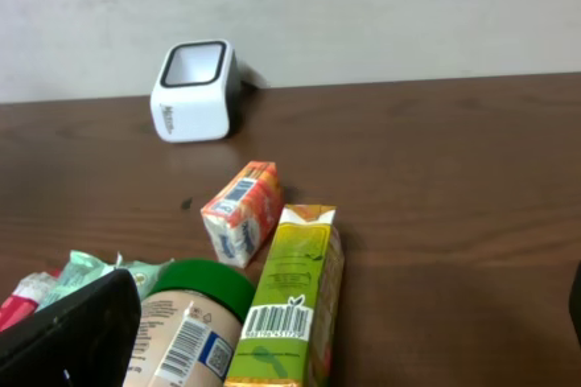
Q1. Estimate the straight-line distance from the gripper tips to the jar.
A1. 15.7 centimeters

